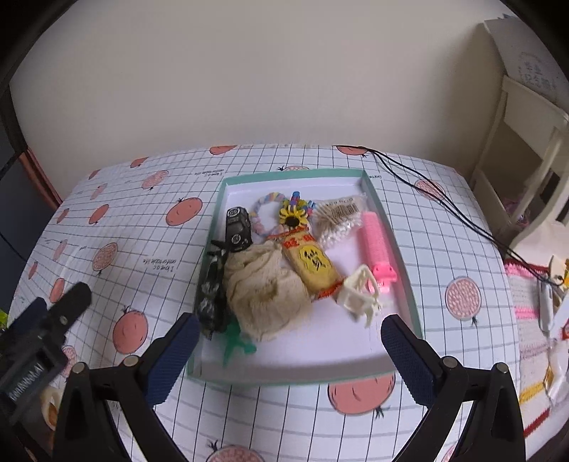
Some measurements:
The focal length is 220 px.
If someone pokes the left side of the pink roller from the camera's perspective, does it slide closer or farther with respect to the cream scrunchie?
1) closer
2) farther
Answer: 2
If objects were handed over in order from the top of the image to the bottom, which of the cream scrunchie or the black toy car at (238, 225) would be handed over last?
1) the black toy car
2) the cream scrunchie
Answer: 2
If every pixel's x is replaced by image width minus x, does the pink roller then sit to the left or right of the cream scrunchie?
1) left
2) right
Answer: 1
